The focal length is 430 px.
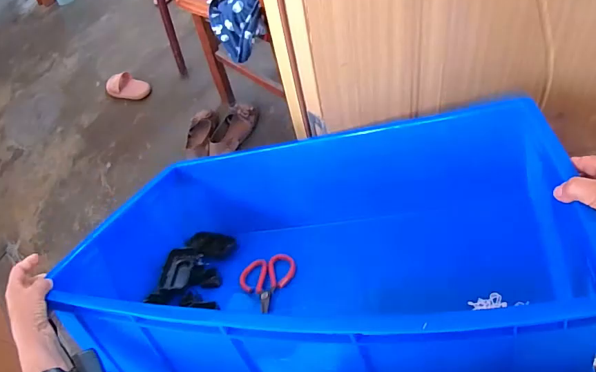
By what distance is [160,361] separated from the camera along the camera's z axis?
0.442 m

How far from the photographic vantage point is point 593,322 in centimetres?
23.4

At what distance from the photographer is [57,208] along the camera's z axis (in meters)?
1.177

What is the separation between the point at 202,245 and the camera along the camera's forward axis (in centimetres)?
76.5

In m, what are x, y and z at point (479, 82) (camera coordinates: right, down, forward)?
(0.275, -0.158, 0.593)

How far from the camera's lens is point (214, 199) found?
758 millimetres

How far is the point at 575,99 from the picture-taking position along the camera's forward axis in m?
0.624

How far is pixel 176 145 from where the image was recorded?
1.218 m

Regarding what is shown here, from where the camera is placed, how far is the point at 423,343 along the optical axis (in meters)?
0.287

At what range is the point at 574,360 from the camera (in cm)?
26.3

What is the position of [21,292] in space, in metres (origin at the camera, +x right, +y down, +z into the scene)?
(-0.328, 0.129, 0.407)
